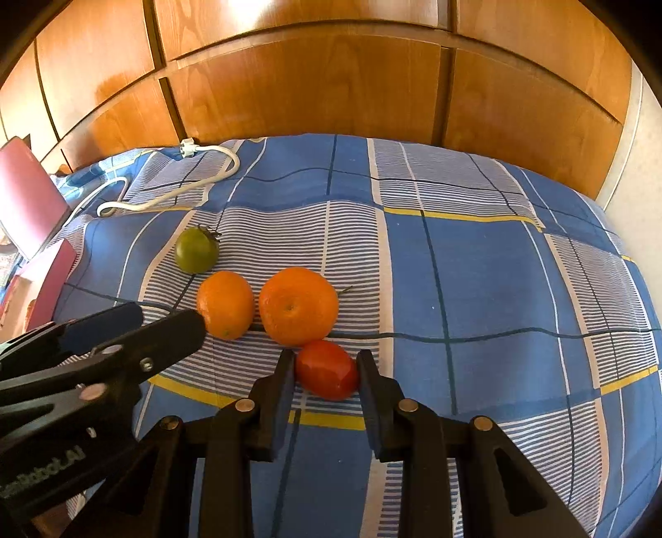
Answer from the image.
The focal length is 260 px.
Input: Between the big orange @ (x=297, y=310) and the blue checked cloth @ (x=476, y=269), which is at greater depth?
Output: The blue checked cloth.
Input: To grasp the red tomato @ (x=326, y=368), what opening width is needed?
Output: Approximately 30 millimeters.
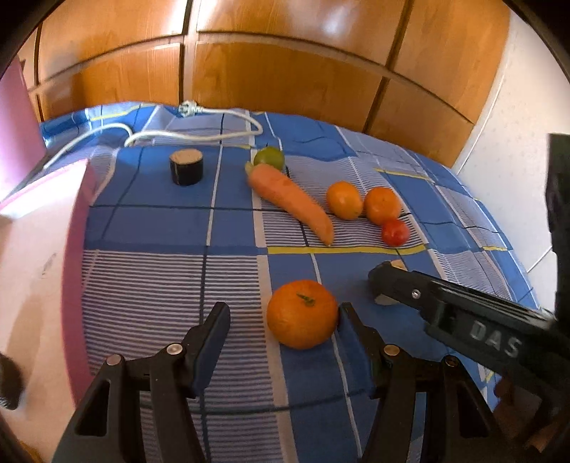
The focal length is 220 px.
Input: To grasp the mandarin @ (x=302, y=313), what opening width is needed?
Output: Approximately 38 millimeters.
